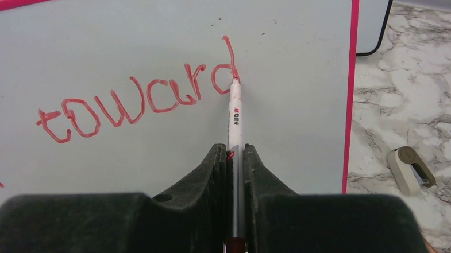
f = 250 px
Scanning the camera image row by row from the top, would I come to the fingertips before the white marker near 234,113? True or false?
false
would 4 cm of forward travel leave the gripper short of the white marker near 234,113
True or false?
false
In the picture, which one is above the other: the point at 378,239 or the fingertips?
the fingertips
